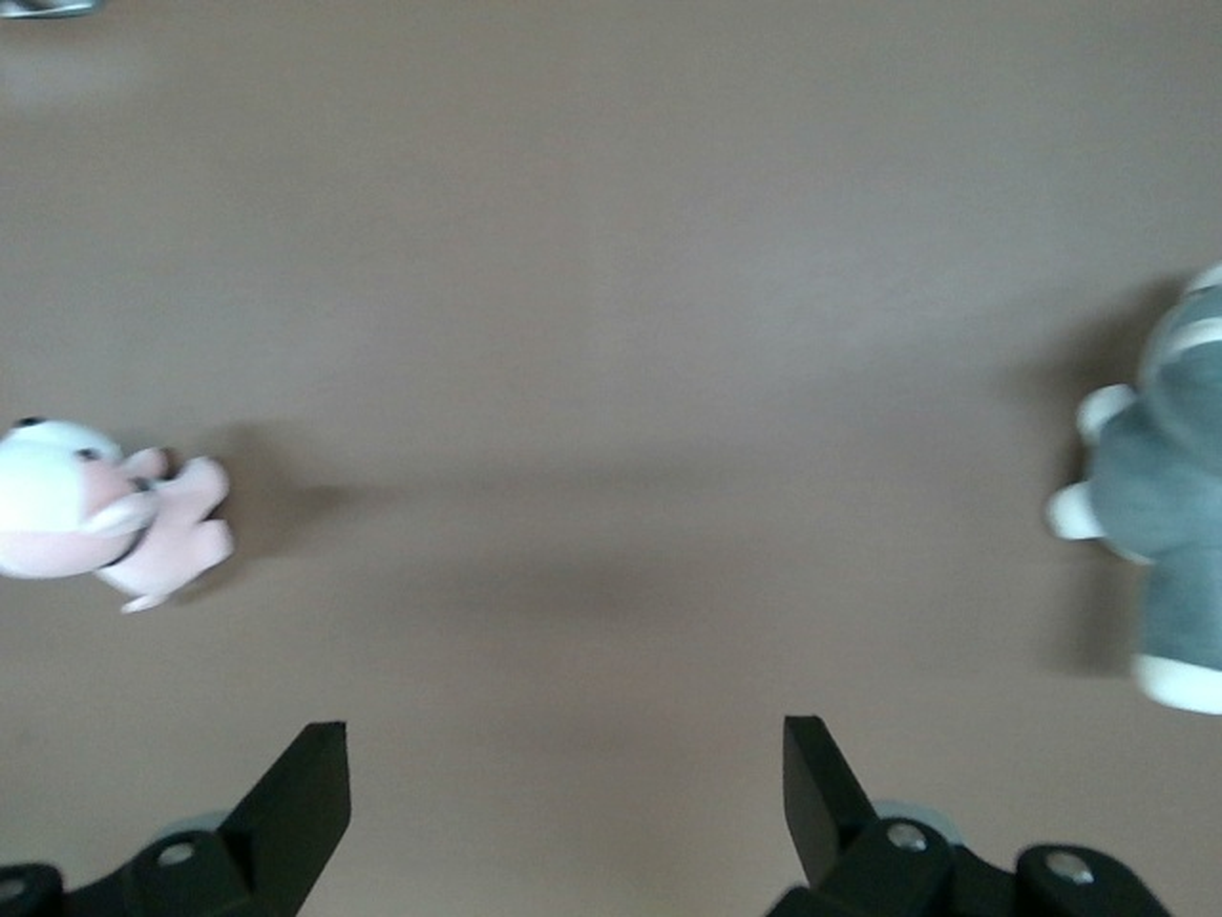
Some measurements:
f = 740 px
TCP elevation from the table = 42.4 cm.
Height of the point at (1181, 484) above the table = 9.0 cm.
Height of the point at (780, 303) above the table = 0.0 cm.
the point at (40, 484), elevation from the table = 15.1 cm.
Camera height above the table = 57.5 cm.
